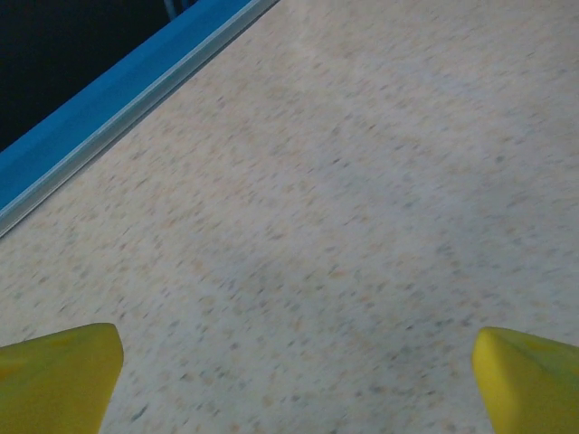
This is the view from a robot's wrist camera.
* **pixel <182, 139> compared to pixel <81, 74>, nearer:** Pixel <182, 139>
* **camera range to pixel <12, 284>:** 0.190 meters
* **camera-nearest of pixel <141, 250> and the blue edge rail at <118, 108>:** Pixel <141, 250>
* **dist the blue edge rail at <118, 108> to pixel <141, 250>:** 0.131 meters
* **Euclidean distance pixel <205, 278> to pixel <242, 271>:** 0.020 meters
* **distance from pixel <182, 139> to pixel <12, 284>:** 0.128 meters
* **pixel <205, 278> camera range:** 0.187 meters
